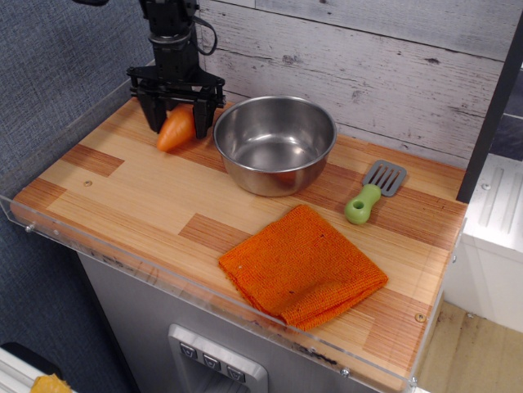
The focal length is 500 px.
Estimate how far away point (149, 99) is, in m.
0.507
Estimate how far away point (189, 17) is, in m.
0.451
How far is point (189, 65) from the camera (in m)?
0.492
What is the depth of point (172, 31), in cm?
45.3
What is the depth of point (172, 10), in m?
0.439
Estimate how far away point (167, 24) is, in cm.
44.9
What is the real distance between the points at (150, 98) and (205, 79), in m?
0.062
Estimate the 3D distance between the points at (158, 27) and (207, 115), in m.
0.096
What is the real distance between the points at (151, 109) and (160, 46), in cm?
7.9
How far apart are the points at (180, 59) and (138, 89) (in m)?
0.064
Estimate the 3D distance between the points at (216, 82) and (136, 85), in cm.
9.0
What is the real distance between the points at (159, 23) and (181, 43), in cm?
2.6
